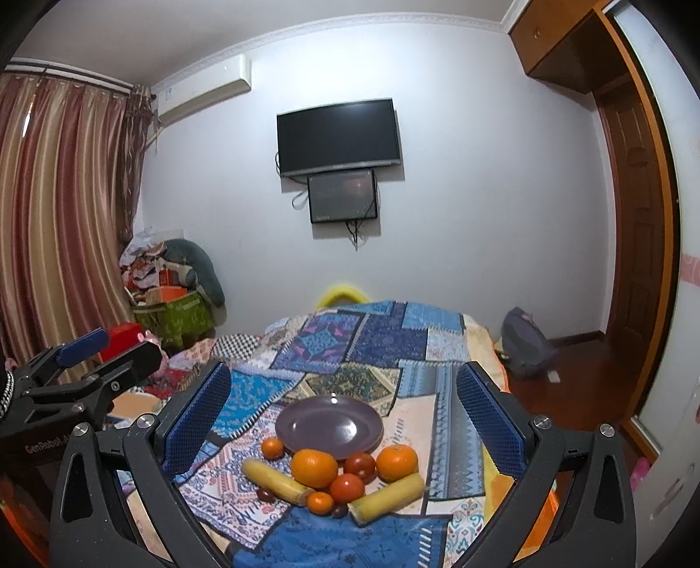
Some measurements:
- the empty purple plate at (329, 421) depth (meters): 0.47
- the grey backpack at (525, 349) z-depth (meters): 1.32
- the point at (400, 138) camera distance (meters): 1.43
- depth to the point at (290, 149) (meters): 1.47
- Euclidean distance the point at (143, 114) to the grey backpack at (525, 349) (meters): 3.36
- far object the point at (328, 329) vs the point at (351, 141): point at (351, 141)
